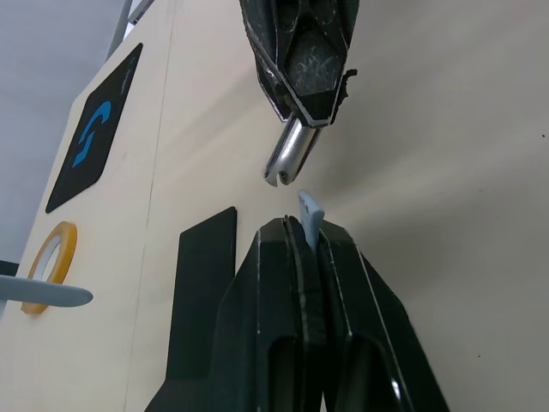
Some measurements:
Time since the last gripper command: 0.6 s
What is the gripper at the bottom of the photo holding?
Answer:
It is holding a small, pale blue-grey piece between its black fingers.
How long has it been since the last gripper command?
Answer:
0.6 s
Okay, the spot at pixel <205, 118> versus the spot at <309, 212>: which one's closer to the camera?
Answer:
the spot at <309, 212>
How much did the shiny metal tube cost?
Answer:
Can't tell from the photo.
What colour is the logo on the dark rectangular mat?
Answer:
The logo is bright blue.
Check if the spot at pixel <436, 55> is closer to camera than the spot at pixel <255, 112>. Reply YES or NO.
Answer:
YES
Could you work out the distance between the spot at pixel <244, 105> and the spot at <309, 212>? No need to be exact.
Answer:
roughly 0.19 m
